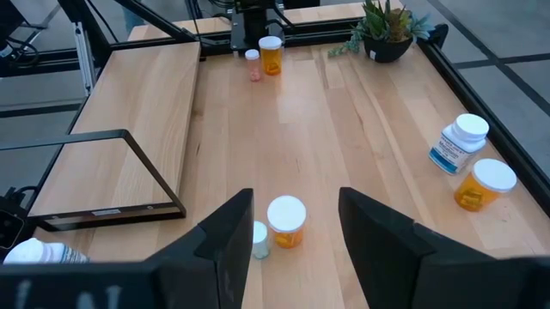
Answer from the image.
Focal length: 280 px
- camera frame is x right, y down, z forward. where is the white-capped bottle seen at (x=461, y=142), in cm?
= (25.5, -1.3, 37.5)
